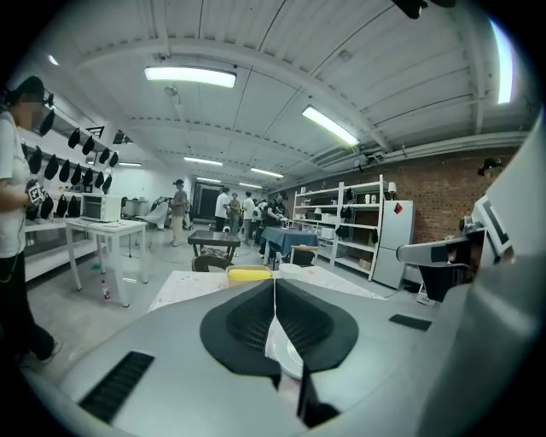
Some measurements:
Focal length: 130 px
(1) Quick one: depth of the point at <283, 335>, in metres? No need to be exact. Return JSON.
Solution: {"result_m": 0.23}
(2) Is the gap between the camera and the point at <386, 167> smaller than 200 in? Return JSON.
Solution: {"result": true}
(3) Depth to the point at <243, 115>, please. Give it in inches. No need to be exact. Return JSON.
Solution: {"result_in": 98}
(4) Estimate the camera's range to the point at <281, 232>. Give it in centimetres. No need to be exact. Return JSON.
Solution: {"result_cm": 209}
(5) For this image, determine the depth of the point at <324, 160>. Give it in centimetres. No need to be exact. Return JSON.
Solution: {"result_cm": 404}
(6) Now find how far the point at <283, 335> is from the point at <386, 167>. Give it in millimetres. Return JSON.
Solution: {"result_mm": 4214}
